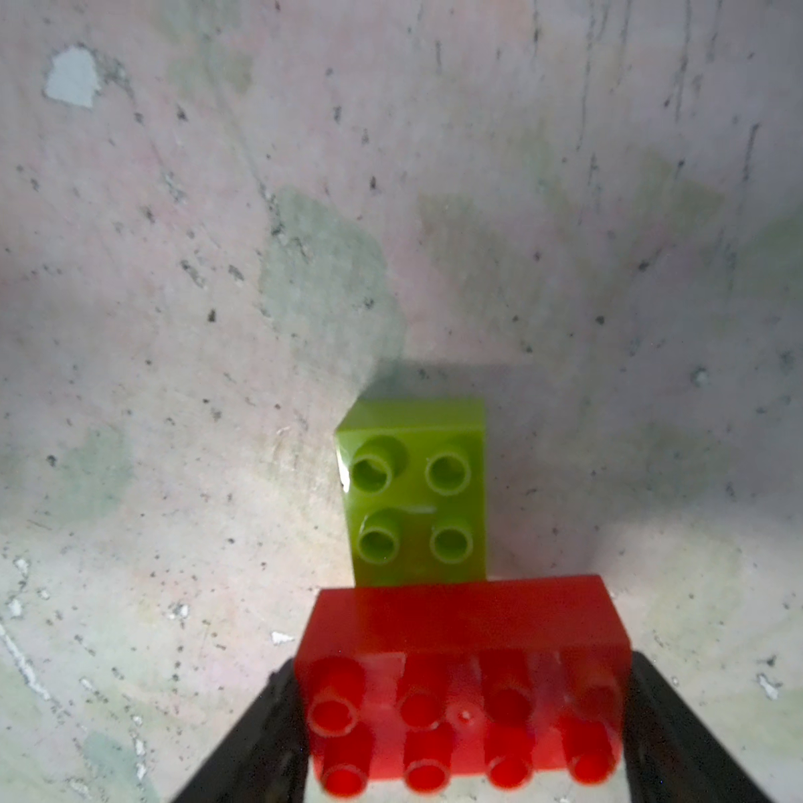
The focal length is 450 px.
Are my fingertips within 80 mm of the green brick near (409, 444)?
yes
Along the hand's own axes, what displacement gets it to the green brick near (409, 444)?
left 9 mm, up 44 mm and forward 12 mm
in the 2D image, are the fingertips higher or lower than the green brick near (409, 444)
lower
